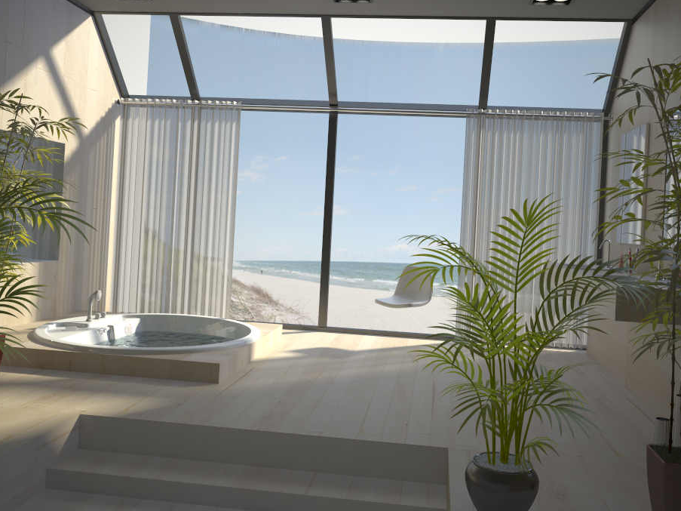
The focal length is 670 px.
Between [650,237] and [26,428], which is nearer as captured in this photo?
[26,428]

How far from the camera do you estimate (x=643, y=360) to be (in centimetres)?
419

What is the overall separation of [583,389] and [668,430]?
1.17 meters

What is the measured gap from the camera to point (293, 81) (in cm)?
1616

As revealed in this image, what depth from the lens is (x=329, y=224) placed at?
20.5 feet

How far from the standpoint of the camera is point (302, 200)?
16355mm

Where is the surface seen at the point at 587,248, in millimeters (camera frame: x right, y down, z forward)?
(2153, -59, 5776)

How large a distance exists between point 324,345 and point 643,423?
2619 mm

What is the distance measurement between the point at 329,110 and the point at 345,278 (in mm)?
10643

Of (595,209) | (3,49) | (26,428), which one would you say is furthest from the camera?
(595,209)

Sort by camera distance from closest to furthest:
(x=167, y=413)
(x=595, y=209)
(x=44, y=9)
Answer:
1. (x=167, y=413)
2. (x=44, y=9)
3. (x=595, y=209)

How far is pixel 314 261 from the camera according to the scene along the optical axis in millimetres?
16487

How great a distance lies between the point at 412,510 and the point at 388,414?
0.78 metres

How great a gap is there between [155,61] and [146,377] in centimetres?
1222

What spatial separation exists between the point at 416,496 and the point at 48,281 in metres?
3.75

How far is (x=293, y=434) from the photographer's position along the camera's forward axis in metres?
3.28

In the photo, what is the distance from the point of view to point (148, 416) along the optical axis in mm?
3456

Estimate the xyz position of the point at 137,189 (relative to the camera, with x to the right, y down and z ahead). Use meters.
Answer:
(-1.93, -0.63, 6.38)

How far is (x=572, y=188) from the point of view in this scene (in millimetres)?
5816

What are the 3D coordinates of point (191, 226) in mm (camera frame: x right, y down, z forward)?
(-1412, -274, 6355)

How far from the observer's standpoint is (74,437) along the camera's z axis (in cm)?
340

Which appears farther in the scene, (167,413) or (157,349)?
(157,349)

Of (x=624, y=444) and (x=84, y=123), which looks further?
(x=84, y=123)
